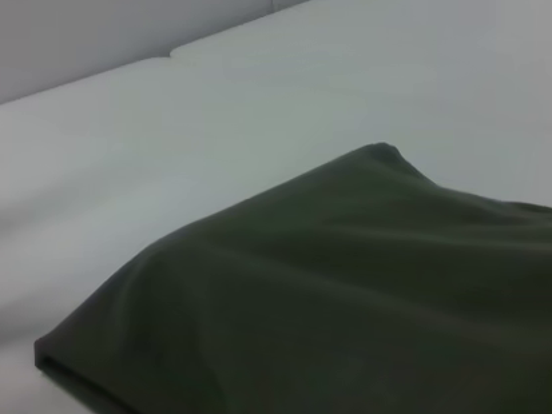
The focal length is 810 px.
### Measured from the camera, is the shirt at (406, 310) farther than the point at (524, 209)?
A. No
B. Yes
A

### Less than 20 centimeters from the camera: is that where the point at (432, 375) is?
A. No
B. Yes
A

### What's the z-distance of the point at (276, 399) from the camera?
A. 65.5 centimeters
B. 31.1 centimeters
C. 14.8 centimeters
B

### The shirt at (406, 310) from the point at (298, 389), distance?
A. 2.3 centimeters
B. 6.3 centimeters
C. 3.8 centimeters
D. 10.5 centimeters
B

